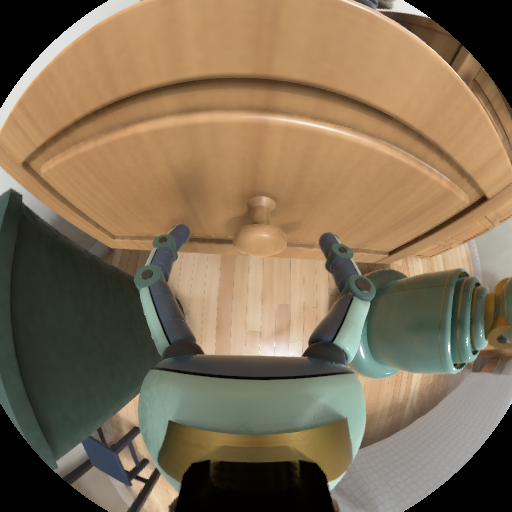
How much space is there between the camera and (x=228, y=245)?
0.176 m

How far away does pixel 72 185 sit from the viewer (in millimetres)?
68

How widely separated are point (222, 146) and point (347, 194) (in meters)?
0.071

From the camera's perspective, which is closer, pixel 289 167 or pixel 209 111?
pixel 209 111

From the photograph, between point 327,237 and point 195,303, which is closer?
point 327,237

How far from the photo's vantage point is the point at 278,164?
7.3 cm

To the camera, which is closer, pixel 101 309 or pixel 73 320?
pixel 73 320

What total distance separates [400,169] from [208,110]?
91 mm

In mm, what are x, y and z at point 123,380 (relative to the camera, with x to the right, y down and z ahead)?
(-199, 187, 167)

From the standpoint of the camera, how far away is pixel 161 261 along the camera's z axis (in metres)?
0.064

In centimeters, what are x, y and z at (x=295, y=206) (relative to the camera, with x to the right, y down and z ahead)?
(2.5, -3.1, 10.6)

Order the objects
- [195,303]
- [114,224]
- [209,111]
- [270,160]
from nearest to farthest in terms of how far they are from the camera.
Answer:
[209,111]
[270,160]
[114,224]
[195,303]

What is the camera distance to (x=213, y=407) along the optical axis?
0.069 ft

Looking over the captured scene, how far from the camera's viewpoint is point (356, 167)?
0.067m

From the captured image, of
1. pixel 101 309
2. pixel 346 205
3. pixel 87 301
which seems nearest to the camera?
pixel 346 205

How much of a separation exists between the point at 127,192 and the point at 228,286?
63.1 centimetres

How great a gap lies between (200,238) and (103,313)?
0.197 m

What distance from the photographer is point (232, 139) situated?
0.197 ft

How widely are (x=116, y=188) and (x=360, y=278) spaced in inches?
5.54

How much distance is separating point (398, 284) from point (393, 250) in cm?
43.2

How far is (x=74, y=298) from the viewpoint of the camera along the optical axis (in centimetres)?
13.1

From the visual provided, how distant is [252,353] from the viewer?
2.046 feet

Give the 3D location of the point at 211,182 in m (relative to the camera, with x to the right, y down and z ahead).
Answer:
(-0.023, -0.039, 0.086)
